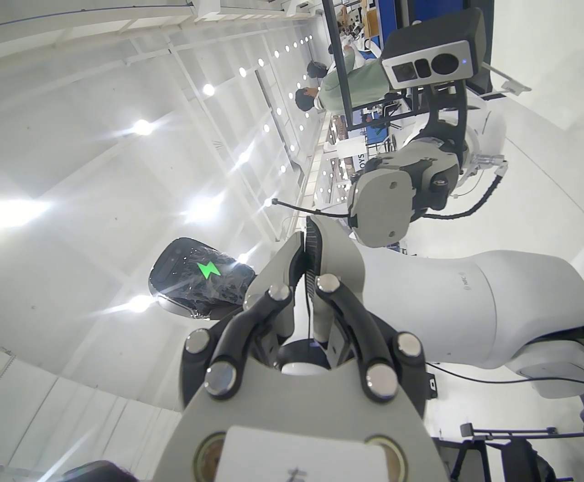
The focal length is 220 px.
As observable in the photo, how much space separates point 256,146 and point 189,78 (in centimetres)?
204.7

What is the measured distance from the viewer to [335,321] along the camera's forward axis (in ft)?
0.266

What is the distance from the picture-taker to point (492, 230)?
67.89 inches

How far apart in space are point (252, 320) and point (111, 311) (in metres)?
4.433

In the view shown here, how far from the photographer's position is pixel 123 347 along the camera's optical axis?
10.803ft

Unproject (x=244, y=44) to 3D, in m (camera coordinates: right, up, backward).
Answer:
(-1.406, 4.680, -5.215)

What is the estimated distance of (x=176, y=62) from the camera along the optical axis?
3.749 meters

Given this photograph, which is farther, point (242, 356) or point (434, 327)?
point (434, 327)

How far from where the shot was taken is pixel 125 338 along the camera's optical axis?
332.5 centimetres

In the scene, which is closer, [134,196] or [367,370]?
[367,370]

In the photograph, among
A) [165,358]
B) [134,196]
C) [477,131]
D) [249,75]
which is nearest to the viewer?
[477,131]

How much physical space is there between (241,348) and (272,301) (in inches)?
0.79

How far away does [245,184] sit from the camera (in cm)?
511.7

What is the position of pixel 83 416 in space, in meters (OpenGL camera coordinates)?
(-3.353, -2.827, -2.884)

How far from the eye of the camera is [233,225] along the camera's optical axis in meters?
4.784

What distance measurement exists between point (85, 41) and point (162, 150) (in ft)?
5.763

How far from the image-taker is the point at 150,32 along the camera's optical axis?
11.034 ft
